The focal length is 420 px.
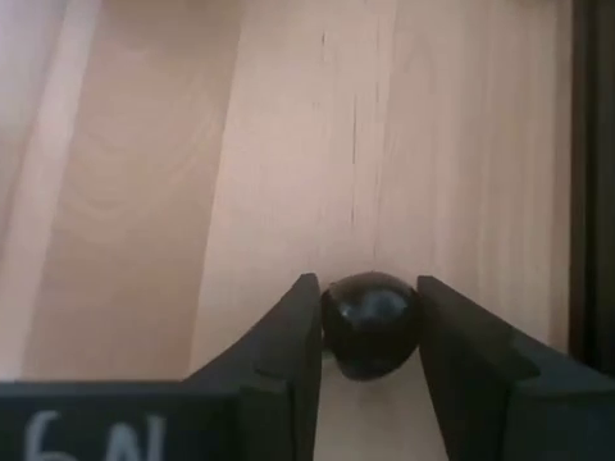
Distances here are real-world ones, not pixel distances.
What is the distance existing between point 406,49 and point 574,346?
9.3 cm

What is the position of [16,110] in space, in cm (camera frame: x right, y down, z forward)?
(-8.8, -3.6, 12.9)

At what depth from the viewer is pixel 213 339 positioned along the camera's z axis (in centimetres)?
11.4

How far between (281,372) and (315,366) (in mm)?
37

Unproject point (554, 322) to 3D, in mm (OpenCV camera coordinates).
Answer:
(64, 24, 107)

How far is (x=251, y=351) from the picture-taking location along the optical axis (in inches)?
2.56

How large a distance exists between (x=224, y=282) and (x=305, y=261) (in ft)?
0.075

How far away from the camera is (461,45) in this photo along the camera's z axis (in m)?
0.120

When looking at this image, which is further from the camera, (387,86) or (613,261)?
(387,86)

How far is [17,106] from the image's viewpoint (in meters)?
0.129

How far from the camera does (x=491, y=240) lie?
0.365 feet

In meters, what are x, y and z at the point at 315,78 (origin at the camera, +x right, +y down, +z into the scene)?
(0.002, -0.044, 0.122)

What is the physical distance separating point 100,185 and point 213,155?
0.112 ft

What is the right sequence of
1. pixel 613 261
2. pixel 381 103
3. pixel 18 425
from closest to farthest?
pixel 18 425, pixel 613 261, pixel 381 103

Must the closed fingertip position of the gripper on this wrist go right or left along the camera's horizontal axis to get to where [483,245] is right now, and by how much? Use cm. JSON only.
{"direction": "right", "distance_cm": 3.4}

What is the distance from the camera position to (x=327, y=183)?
118 mm

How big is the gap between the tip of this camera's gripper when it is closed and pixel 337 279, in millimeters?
9

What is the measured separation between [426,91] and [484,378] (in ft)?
0.275

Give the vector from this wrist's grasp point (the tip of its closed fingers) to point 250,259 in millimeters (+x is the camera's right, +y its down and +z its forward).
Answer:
(-29, -11, 8)

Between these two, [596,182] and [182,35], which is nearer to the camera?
[596,182]

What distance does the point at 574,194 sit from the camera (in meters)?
0.110

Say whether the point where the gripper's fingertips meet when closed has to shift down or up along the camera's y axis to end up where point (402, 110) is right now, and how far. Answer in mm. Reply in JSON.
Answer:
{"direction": "up", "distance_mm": 53}

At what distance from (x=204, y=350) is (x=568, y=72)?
0.127 m

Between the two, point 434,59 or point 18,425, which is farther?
point 434,59

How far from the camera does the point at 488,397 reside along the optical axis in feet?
0.205

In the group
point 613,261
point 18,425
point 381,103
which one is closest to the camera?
point 18,425

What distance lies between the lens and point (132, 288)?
11.8 centimetres
